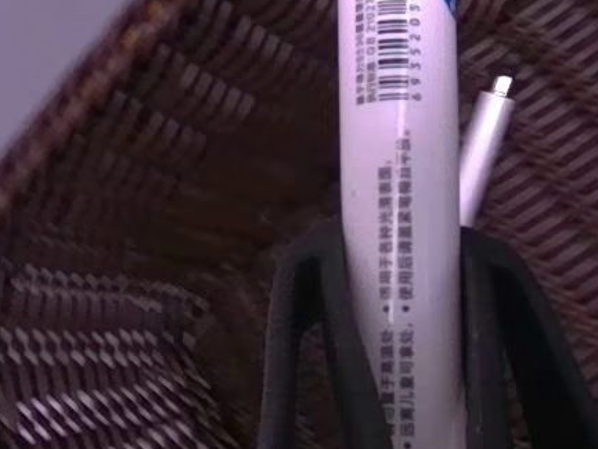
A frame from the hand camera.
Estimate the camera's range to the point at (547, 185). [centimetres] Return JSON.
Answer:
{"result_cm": 26.7}
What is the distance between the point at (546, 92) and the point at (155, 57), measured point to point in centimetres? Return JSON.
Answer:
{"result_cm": 11.6}
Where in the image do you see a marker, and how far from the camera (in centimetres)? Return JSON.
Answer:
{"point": [399, 126], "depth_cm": 11.3}
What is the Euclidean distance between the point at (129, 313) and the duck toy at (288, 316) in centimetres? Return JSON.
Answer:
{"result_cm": null}
